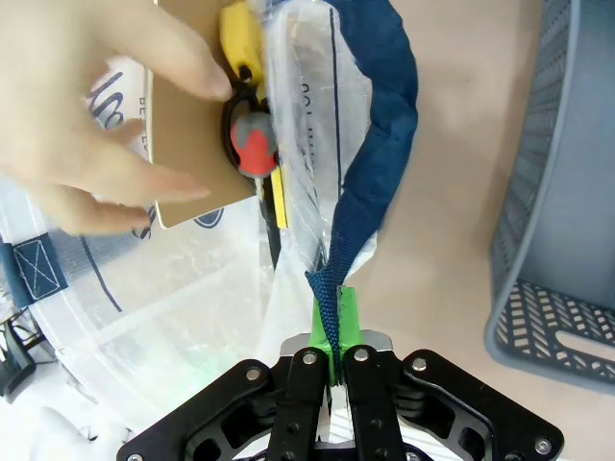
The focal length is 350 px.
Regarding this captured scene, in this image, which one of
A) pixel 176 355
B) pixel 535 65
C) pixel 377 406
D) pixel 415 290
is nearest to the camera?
pixel 377 406

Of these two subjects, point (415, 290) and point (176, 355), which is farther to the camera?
point (176, 355)

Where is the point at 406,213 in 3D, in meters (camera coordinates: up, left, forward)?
(0.022, -0.091, 0.311)

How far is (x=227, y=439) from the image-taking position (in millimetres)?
91

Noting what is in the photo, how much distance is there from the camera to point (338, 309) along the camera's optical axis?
13.2cm

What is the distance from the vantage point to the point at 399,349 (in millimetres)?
343

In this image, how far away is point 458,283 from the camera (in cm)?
30.8

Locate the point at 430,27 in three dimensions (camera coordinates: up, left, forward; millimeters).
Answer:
(193, -112, 263)

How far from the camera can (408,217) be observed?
1.022 ft

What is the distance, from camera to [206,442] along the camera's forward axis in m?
0.084

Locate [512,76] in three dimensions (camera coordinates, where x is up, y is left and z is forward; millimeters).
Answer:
(145, -185, 250)

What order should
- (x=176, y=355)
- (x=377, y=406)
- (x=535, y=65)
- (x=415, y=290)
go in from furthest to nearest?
(x=176, y=355)
(x=415, y=290)
(x=535, y=65)
(x=377, y=406)

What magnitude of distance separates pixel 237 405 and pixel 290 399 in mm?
16

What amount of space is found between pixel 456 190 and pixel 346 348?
8.97 inches

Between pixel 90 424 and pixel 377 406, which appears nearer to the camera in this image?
pixel 377 406

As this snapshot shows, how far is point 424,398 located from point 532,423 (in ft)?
0.116

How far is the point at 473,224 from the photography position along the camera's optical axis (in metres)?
0.293

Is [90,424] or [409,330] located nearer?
[409,330]

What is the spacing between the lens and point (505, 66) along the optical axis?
25.0cm

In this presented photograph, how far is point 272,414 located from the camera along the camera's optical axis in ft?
0.331

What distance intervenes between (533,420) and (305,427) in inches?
2.46

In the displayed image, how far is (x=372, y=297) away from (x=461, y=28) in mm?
277

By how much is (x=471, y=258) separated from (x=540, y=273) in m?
0.071
